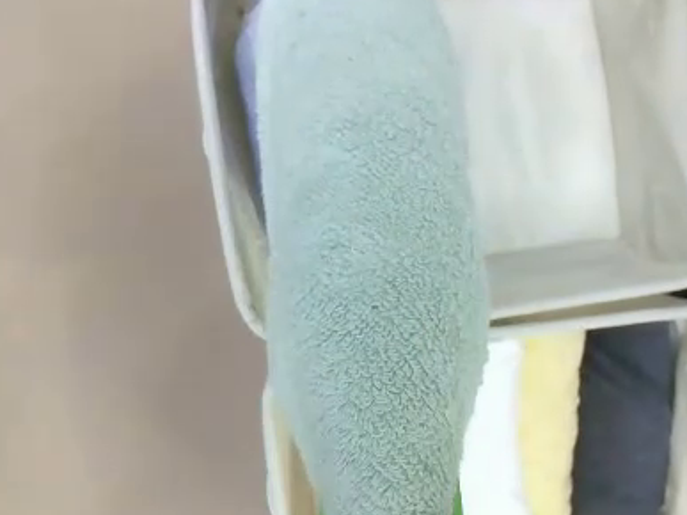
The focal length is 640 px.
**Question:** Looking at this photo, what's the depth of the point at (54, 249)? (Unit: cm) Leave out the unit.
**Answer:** 45.2

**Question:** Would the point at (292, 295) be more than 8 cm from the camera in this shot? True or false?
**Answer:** true

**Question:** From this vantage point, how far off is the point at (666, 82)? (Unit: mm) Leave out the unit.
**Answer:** 362

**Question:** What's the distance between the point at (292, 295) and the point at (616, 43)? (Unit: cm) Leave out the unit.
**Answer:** 38.8

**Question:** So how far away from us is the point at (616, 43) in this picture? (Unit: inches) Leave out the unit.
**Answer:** 16.4

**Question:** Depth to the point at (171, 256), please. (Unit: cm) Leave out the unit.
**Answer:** 45.5

